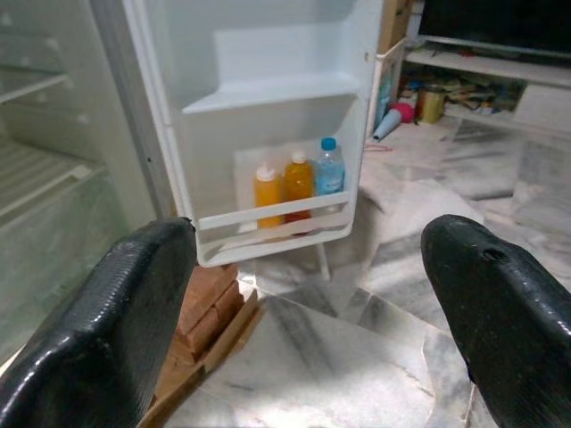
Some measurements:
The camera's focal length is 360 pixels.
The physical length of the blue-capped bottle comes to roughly 5 inches.
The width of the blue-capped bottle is 2 inches.
